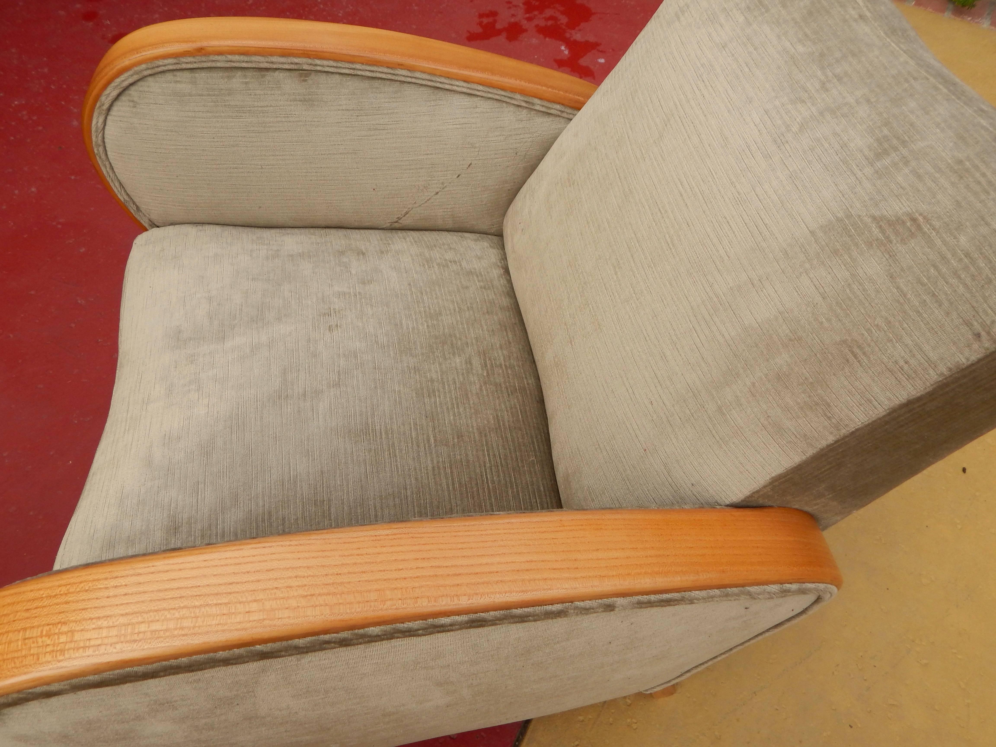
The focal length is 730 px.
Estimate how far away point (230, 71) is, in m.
0.871
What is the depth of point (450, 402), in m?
0.859
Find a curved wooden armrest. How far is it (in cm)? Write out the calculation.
Pixel: (322, 49)
Endpoints: (107, 53), (593, 85)
Size in the image = sqrt((593 - 107)**2 + (85 - 53)**2) = 487 px
Physical size ~ 58.9 cm
Distance = focal length * physical size / size in the image = 730 * 58.9 / 487 = 88.3 cm
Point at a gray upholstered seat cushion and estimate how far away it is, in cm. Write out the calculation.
Pixel: (311, 388)
Endpoints: (107, 420), (530, 353)
Size in the image = sqrt((530 - 107)**2 + (420 - 353)**2) = 428 px
Physical size ~ 49.8 cm
Distance = focal length * physical size / size in the image = 730 * 49.8 / 428 = 84.9 cm
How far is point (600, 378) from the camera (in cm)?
77.0
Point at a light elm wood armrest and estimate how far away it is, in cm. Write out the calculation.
Pixel: (266, 152)
Endpoints: (83, 120), (565, 120)
Size in the image = 565 - 83 = 482 px
Physical size ~ 61.4 cm
Distance = focal length * physical size / size in the image = 730 * 61.4 / 482 = 93.0 cm
